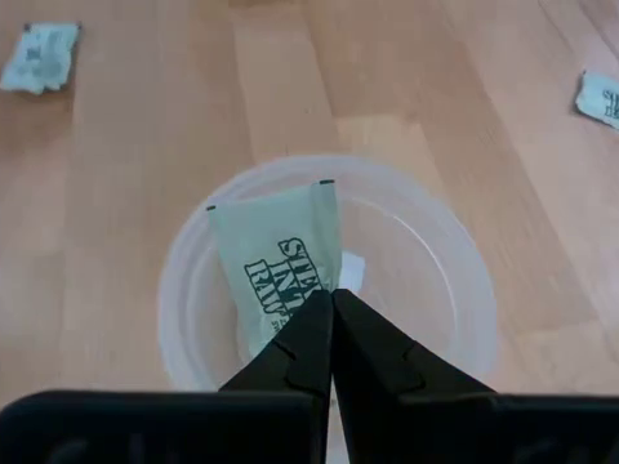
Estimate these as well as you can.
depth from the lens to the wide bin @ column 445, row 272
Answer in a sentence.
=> Looking through the camera, the wide bin @ column 445, row 272 is about 146 millimeters away.
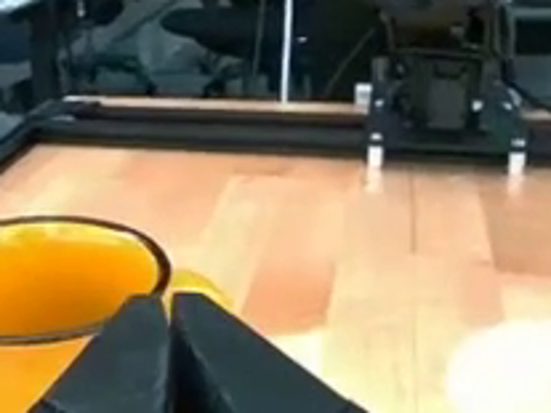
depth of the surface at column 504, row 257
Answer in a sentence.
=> Looking through the camera, the surface at column 504, row 257 is about 603 millimeters away.
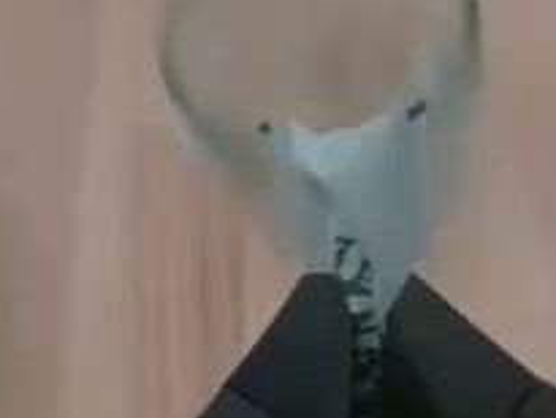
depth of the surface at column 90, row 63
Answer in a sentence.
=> Looking through the camera, the surface at column 90, row 63 is about 259 millimeters away.
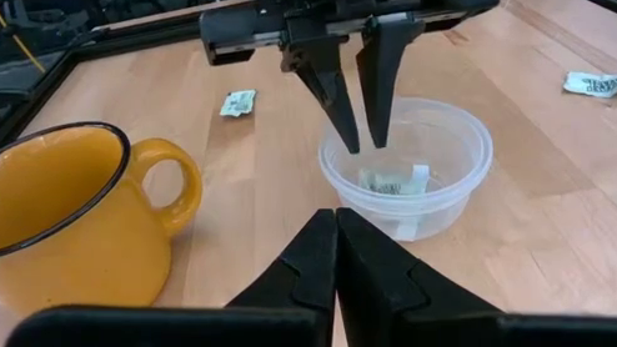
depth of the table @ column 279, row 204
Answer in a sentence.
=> Looking through the camera, the table @ column 279, row 204 is about 315 millimeters away.
